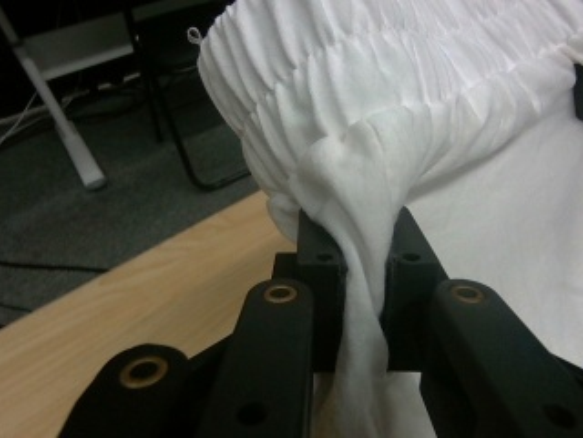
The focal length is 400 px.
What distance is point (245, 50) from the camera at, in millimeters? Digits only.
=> 99
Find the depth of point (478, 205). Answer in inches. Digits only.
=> 5
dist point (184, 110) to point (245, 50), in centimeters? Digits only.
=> 176
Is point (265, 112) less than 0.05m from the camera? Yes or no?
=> no
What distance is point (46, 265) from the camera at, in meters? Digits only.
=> 1.21
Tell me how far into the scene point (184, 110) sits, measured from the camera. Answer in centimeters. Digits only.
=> 174
